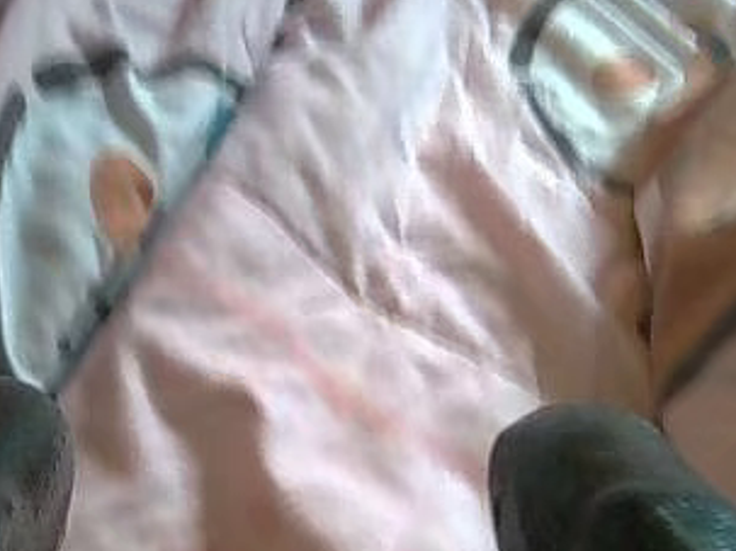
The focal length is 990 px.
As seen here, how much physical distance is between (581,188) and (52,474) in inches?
14.53

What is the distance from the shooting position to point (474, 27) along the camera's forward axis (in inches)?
19.44

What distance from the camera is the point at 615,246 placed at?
408mm

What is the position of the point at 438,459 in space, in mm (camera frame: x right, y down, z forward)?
(21, 58, 307)

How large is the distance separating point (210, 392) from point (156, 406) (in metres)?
0.017

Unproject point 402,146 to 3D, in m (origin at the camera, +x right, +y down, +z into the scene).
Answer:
(0.011, -0.050, 0.399)

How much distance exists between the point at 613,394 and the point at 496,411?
41 millimetres

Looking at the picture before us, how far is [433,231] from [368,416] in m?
0.097

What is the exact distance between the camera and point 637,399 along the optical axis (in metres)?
0.337

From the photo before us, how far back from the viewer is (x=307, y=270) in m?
0.335

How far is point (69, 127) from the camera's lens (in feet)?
1.022

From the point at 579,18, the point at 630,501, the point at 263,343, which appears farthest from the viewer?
the point at 579,18

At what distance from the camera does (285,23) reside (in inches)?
16.64

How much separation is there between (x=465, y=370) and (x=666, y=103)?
17.6 cm

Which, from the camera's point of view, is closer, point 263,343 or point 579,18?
point 263,343

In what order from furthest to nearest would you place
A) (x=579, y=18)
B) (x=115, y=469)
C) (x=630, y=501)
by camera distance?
(x=579, y=18)
(x=115, y=469)
(x=630, y=501)

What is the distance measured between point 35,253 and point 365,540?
0.422ft

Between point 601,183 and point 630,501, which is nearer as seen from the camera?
point 630,501

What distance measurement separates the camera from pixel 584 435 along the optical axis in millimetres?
94

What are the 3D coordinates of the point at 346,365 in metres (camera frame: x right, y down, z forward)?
(-0.008, 0.029, 0.316)

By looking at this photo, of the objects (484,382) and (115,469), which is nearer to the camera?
(115,469)

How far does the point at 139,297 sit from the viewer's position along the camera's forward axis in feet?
0.971

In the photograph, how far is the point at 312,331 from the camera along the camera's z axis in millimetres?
319
